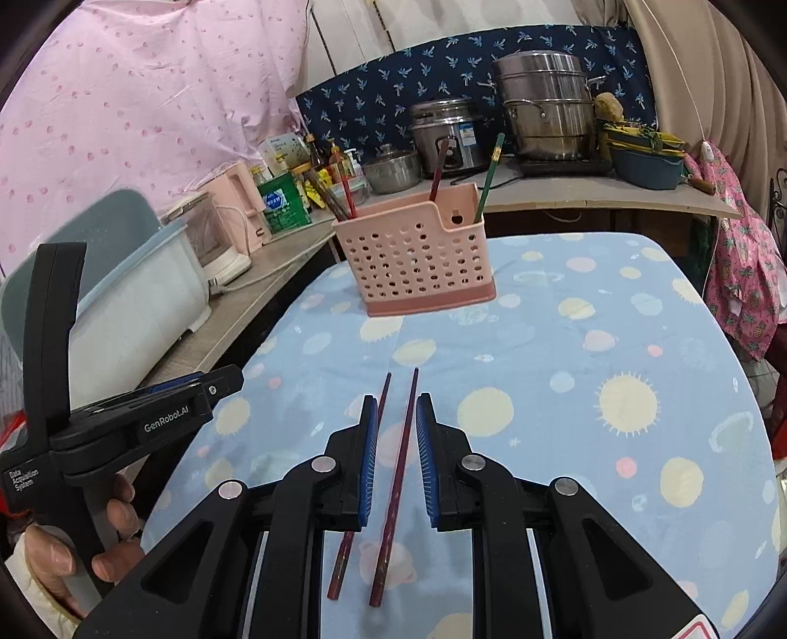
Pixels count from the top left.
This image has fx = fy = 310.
Measured from the camera's view, what's the offset of the red chopstick at x=383, y=558 from the blue cloth at x=596, y=371 in left/right, up/down and forward/back? [centimeters] Roughly is fine.
left 20 cm; down 13 cm; back 7 cm
Direction check: does moving the pink holder at x=416, y=253 to the blue cloth at x=596, y=371 mean going left or right in the image?
right
Image-space vertical direction of the red chopstick at x=383, y=558 relative to the pink holder at x=416, y=253: up or down?
down
If you start at the green chopstick at x=501, y=138 and move toward the blue cloth at x=596, y=371 in the picture, do you go down or up?
down
Compared with 30 cm, is the pink holder at x=416, y=253 narrower?
yes
quick depth q: does the pink holder at x=416, y=253 need to go farther from the cam or closer to the cam to get to the blue cloth at x=596, y=371?
closer
